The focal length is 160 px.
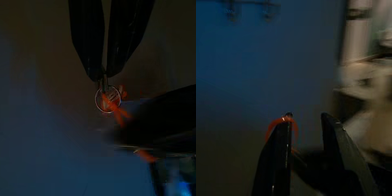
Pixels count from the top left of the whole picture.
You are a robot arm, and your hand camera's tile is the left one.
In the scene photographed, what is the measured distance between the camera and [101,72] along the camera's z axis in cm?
9.4

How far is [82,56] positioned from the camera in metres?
0.084

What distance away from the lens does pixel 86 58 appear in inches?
3.32

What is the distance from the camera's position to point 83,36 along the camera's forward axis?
2.93 inches
